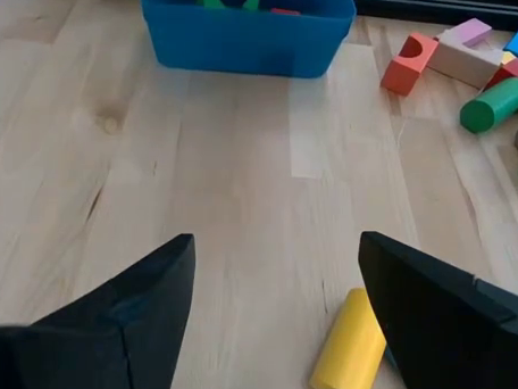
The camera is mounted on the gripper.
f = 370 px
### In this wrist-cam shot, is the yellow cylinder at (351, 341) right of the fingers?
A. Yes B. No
A.

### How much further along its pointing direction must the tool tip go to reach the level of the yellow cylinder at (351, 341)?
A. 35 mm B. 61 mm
B.

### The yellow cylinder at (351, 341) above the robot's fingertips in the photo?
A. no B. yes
A.

